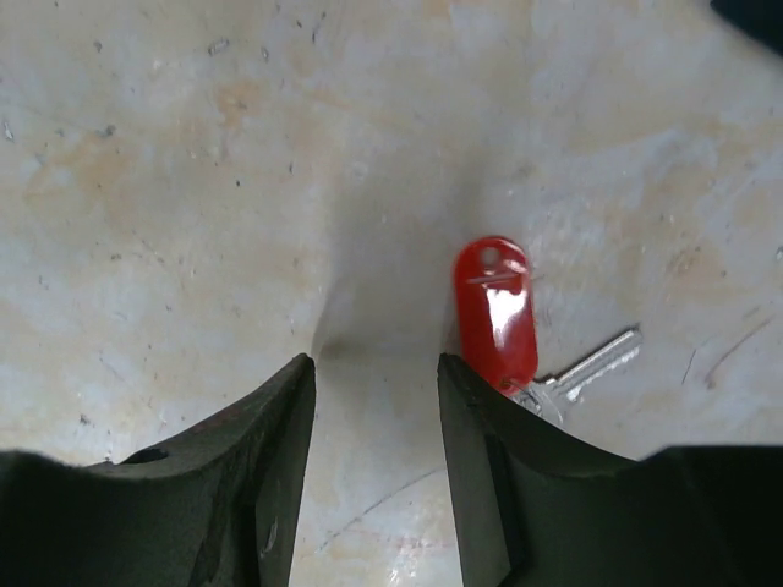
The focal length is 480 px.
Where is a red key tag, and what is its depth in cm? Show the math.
Position in the image: (493, 284)
Opposite edges: (458, 318), (532, 313)
Size in pixels = √((532 - 458)² + (318 - 313)²) = 74 px
Real size ≈ 2.2 cm
Distance = focal length × real size / size in pixels = 480 × 2.2 / 74 = 14.3 cm
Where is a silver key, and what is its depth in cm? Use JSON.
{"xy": [547, 396], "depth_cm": 15.1}
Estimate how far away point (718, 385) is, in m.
0.14
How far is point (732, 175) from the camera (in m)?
0.13
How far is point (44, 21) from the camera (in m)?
0.13
